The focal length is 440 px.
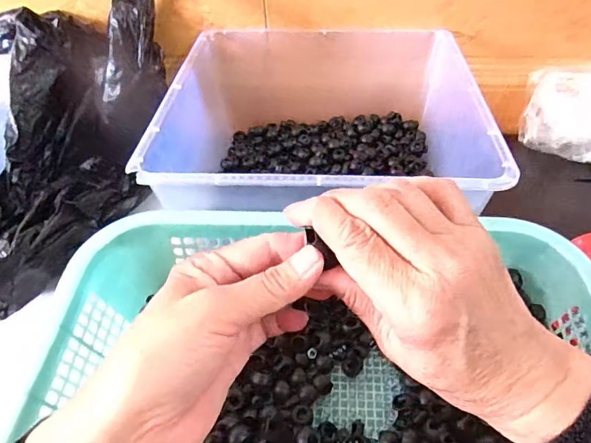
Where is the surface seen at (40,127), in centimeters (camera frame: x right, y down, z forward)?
(-27.4, -10.1, 48.7)

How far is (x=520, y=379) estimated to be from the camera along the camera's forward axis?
195 millimetres

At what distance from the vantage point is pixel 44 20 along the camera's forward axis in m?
0.512

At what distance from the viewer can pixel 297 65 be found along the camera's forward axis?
0.577 meters

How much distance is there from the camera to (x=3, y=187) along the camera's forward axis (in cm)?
47.3

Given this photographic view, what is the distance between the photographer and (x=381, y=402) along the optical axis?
0.352 metres

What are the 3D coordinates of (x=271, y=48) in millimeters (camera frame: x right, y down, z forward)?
(-30, -218, 562)

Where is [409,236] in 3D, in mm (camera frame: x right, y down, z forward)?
(50, 7, 193)

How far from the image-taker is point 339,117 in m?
0.605

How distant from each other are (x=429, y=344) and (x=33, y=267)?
1.160 ft

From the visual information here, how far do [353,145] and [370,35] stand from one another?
13.7 cm

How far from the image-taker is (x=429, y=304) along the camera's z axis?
0.178 metres

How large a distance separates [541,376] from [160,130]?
0.339m

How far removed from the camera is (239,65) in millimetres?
567

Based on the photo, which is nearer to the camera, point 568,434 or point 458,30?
point 568,434

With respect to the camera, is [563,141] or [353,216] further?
[563,141]

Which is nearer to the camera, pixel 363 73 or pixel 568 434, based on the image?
pixel 568 434

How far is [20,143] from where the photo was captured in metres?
0.477

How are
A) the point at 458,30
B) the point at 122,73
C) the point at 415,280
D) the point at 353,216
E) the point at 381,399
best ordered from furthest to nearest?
the point at 458,30 → the point at 122,73 → the point at 381,399 → the point at 353,216 → the point at 415,280

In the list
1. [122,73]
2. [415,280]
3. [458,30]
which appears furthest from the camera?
[458,30]

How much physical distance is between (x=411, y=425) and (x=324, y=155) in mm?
325

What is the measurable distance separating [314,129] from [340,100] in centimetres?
5.7

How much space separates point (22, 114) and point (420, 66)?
0.455 m
